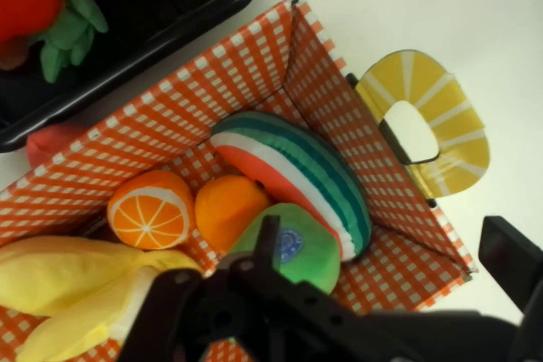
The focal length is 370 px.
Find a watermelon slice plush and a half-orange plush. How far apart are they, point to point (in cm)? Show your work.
Watermelon slice plush: pixel (305, 175), depth: about 21.8 cm
Half-orange plush: pixel (150, 212), depth: about 23.4 cm
Difference in the image plane: about 10.0 cm
Depth difference = 23.4 - 21.8 = 1.6 cm
Distance = sqrt(difference in the image plane^2 + depth difference^2) = sqrt(10.0^2 + 1.6^2) = 10.1 cm
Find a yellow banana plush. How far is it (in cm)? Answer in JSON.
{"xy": [68, 274], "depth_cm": 21.3}
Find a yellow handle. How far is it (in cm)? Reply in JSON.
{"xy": [456, 130], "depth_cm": 18.4}
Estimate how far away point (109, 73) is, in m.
0.242
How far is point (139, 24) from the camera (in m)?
0.254
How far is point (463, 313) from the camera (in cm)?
9.7
